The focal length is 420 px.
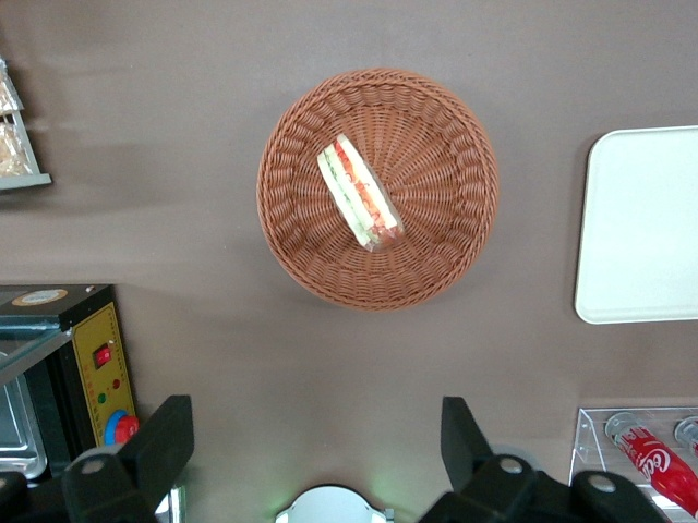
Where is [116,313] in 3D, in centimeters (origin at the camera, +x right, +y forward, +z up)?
(-34.8, 62.2, -6.8)

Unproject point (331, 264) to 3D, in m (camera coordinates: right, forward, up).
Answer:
(-0.029, 0.581, 0.004)

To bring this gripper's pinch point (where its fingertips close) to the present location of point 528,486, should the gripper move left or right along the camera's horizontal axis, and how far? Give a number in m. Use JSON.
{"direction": "right", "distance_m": 0.053}

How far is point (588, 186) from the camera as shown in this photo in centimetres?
55.4

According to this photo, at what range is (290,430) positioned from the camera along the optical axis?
67.5 cm

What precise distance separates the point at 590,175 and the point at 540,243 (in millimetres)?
106

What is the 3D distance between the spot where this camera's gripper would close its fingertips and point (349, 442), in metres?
0.564

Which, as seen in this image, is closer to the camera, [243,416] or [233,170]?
[233,170]

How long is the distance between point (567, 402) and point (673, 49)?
1.623 ft

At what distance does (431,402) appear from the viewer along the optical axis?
2.144 ft

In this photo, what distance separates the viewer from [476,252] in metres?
0.530

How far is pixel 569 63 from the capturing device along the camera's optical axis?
51.5cm

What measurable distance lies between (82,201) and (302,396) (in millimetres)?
421

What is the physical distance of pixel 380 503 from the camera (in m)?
0.712

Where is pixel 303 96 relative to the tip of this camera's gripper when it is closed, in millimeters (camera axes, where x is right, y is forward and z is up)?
(-43, 317, 247)

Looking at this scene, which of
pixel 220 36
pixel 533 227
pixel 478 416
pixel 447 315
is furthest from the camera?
pixel 478 416

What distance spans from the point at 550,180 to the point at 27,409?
709mm

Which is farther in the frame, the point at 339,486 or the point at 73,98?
the point at 339,486

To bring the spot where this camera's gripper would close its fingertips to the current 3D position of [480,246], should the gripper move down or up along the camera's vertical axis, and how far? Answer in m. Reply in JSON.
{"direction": "up", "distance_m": 0.078}

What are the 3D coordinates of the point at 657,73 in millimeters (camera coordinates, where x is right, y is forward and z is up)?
(374, 516, 238)

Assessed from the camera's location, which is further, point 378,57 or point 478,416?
point 478,416

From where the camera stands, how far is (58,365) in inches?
19.44

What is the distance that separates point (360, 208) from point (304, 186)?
124 mm

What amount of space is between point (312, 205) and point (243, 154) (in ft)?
0.368

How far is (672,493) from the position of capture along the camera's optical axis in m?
0.538

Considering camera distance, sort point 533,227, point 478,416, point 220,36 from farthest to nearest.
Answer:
point 478,416 → point 533,227 → point 220,36

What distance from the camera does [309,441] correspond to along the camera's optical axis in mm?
679
